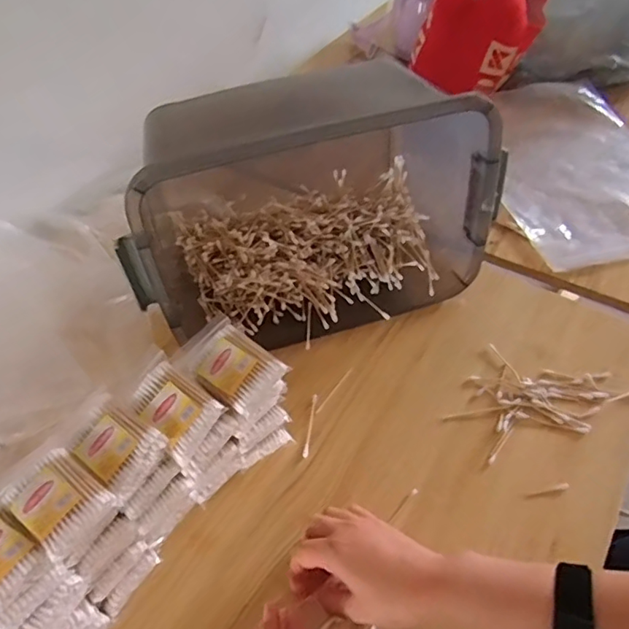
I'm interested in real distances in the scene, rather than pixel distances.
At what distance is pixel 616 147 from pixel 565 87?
0.142m

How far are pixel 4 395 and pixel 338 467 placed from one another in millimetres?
337

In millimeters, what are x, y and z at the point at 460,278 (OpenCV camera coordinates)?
(180, -45, 660)

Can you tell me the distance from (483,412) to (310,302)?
233 mm

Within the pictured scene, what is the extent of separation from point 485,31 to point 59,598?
0.936 metres

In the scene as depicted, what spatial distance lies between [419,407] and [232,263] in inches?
10.98

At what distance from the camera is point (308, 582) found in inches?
18.26

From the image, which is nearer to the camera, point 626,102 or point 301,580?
point 301,580

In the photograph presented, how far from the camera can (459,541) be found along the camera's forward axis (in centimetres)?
47.8

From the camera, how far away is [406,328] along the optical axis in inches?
25.13

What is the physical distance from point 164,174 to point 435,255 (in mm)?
363

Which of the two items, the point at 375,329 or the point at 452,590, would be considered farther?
the point at 375,329

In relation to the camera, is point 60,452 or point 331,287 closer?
point 60,452

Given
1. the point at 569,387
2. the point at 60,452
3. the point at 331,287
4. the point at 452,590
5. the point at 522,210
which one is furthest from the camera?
the point at 522,210

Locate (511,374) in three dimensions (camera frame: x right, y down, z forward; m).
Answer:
(0.217, 0.066, 0.590)

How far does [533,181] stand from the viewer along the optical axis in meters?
0.811

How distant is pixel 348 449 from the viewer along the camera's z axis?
1.810ft

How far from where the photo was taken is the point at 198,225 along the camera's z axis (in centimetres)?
67.0

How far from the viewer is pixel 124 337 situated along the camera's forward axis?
0.607 metres

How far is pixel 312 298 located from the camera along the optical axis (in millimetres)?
648

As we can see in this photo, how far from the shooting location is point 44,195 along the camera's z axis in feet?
2.597

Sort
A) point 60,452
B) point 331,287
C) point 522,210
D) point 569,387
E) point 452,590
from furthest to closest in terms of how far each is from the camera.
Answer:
point 522,210
point 331,287
point 569,387
point 60,452
point 452,590

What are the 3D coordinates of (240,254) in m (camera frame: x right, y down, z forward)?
(-0.091, -0.074, 0.655)
